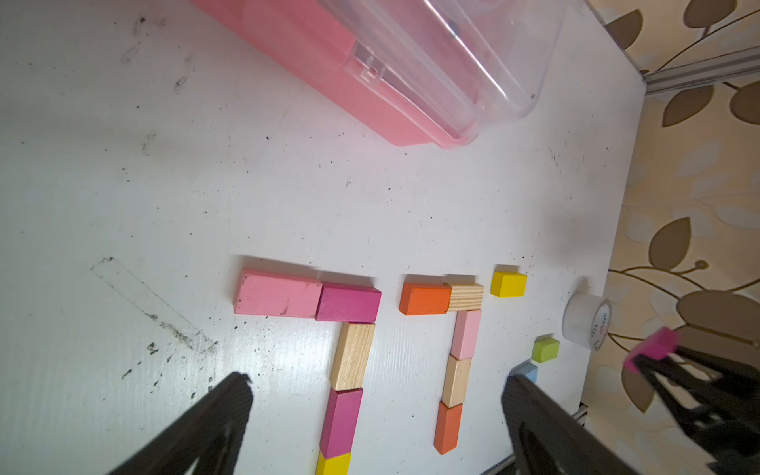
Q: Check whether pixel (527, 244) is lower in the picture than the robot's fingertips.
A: no
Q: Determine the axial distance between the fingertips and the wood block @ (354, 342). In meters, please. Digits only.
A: 0.115
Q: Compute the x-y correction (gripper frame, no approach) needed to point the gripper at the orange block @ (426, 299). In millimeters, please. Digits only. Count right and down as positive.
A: +51, +96
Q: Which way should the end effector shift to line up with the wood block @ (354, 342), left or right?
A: left
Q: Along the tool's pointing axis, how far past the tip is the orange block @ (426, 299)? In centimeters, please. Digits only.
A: 16.3
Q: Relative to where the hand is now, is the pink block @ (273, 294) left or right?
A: left
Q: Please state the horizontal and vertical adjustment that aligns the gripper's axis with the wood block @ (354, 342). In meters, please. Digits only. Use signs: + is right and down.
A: -0.022, +0.103
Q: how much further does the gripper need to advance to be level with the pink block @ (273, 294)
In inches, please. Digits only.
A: 3.8
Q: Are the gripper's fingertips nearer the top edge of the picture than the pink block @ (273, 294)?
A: no
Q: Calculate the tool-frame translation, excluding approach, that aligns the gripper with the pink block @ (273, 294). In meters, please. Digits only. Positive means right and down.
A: -0.079, +0.038
